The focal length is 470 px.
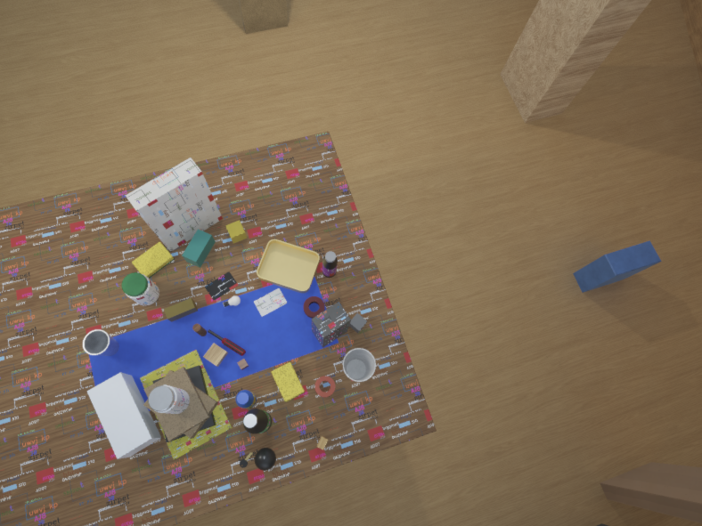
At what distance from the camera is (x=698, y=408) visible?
6.622 feet

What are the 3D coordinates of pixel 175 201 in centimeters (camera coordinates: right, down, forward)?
(-46.7, -16.3, 123.8)

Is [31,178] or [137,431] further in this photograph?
[31,178]

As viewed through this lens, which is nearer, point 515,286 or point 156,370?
point 156,370

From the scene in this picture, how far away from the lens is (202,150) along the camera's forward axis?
7.413 ft

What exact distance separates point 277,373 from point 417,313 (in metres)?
0.92

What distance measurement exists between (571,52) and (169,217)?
1.79 meters

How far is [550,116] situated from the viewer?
2469 mm

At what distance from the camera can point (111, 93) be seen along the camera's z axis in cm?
233.1

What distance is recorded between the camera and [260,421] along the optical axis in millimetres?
1131

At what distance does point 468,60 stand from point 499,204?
87.8cm

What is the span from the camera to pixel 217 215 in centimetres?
144.9

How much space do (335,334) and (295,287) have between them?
0.737 ft

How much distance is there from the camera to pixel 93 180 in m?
2.17

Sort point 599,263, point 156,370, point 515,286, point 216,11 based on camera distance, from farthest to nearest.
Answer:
1. point 216,11
2. point 515,286
3. point 599,263
4. point 156,370

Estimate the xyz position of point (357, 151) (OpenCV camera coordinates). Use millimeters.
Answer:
(34, -553, 2320)

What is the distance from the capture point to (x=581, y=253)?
2.22 metres
